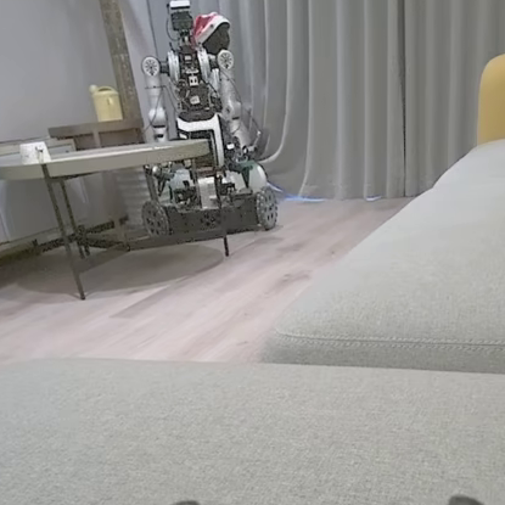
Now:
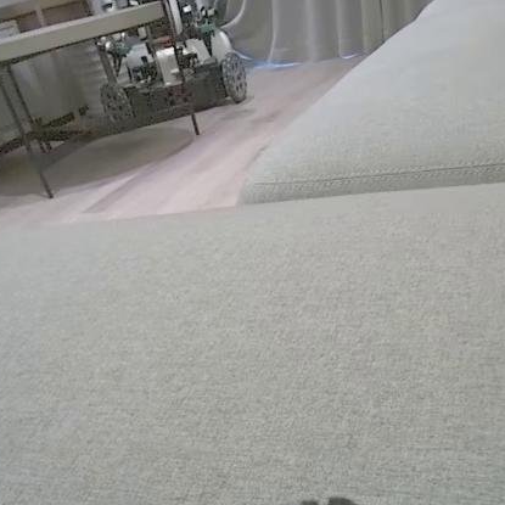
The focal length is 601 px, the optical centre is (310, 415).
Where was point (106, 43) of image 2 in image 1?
[153, 167]
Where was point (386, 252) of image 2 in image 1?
[401, 450]
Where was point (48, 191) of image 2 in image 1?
[81, 293]
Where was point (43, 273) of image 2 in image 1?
[76, 419]
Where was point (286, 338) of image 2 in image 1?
out of view
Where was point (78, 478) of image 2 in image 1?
out of view
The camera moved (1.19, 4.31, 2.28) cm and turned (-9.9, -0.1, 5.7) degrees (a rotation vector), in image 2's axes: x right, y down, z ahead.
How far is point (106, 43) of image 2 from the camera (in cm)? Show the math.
Match in image 1: (153, 167)
Lens distortion: too large to triangulate
Depth ~ 242.5 cm
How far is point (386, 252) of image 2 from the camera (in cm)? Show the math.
Match in image 1: (401, 450)
Lens distortion: small
Without the rotation = (401, 450) rotated by (9.9, 0.1, -5.7) degrees = (400, 337)
Shift in y = 337 - 252 = 85 px
Pixels from centre = 337 - 415 = -78 px
Depth = (focal length * move down - pixels from centre * move ahead) / shift = (601 * 4.31 - (-78) * 2.28) / 85 = (2590.31 - (-177.84)) / 85 = 2768.15 / 85 = 32.6 cm
